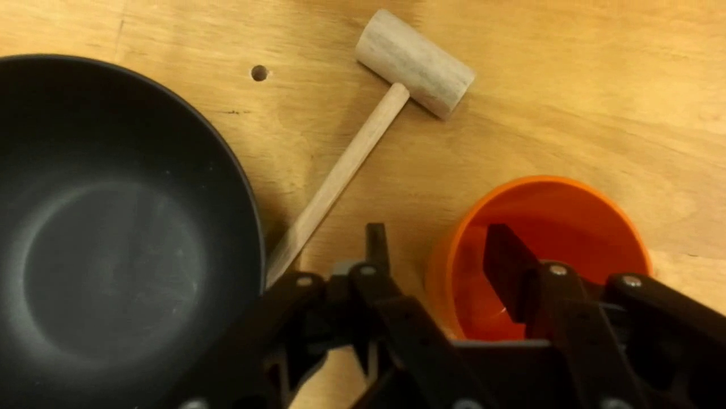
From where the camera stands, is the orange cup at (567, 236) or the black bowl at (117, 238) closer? orange cup
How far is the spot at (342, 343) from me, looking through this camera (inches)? 5
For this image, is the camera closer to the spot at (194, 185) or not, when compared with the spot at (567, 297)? no
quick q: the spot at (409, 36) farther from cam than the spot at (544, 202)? yes
